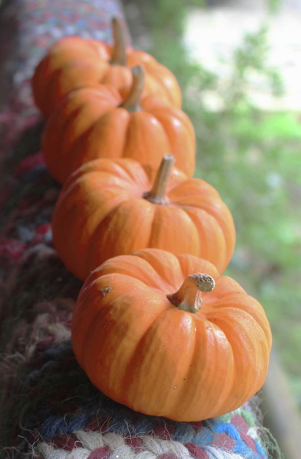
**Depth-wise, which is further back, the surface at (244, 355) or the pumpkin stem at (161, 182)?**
Farther: the pumpkin stem at (161, 182)

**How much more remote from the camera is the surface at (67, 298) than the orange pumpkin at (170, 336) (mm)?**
The gap is 90 mm.

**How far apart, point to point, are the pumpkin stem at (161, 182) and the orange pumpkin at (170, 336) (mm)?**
It's about 102 mm.

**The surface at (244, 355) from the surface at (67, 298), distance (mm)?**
I'd say 117 mm.

